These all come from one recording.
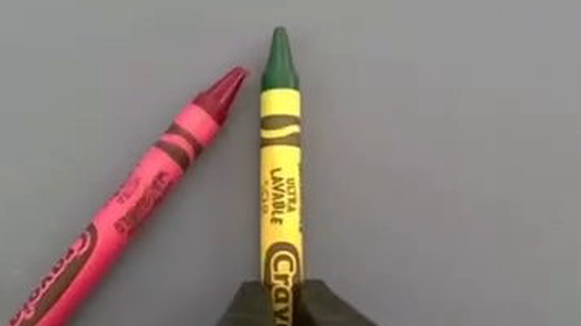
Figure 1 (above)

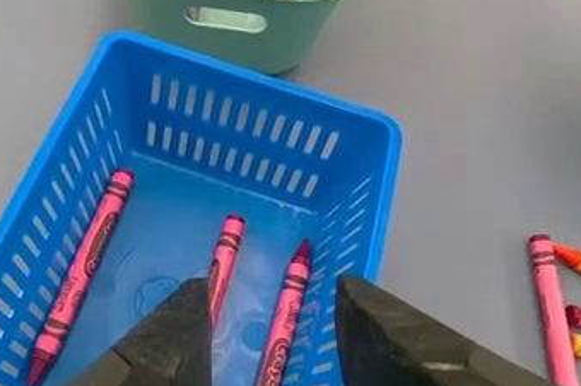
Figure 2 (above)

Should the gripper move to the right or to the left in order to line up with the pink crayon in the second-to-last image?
Left
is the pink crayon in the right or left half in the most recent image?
Left
